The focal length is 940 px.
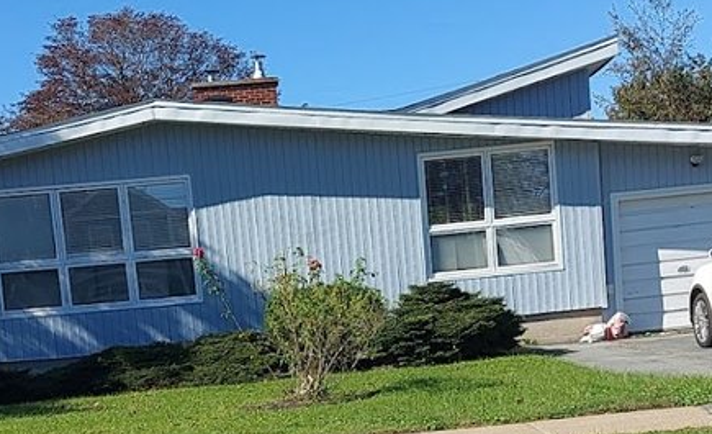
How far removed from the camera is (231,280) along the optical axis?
1427cm

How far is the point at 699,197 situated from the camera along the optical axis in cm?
1507

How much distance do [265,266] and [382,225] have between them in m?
1.90

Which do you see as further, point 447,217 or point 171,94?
point 171,94

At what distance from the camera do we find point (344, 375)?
492 inches

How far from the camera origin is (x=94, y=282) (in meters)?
14.1

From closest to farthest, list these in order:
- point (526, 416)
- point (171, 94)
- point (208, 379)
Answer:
point (526, 416) → point (208, 379) → point (171, 94)

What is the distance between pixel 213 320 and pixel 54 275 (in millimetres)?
2461

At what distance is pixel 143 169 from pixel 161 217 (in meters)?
0.76

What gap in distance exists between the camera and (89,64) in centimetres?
4351

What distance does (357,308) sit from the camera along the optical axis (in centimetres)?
1026

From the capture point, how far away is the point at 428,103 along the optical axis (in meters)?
17.1

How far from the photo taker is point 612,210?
49.0ft

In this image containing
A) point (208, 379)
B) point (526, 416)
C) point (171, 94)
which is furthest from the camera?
point (171, 94)

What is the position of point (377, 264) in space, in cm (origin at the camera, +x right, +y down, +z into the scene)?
(33, 74, 1454)

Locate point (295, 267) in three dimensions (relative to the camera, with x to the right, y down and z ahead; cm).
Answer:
(-89, 74, 1372)

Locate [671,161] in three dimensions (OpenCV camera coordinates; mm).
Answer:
(4995, -877, 14940)

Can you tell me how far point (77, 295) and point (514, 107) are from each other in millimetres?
8682

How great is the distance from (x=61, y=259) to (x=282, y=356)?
14.1 ft

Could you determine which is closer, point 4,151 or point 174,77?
point 4,151

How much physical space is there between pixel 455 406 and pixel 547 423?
1.15m

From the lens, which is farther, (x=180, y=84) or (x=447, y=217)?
(x=180, y=84)

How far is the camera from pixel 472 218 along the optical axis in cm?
1468
